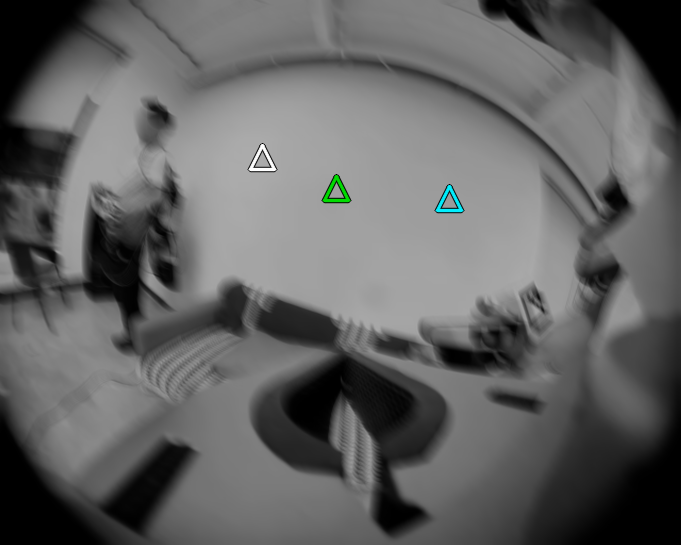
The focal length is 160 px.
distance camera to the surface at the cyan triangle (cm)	92.4
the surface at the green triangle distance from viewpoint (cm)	96.2
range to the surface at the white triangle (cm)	97.1
